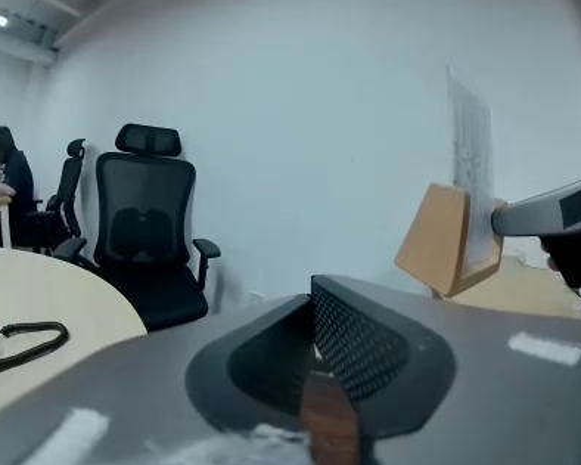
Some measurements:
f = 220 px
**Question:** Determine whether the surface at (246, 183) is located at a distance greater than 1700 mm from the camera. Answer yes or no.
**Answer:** no

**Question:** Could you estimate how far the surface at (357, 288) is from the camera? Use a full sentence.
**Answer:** In camera coordinates, the surface at (357, 288) has a depth of 98 mm.

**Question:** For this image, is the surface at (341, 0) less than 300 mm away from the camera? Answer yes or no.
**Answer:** no

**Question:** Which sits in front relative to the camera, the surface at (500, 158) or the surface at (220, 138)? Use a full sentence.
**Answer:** Of the two, the surface at (500, 158) and the surface at (220, 138), the one nearest the camera is the surface at (500, 158).

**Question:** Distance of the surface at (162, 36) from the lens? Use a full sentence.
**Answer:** The estimated depth of the surface at (162, 36) from the camera is 1051 mm.

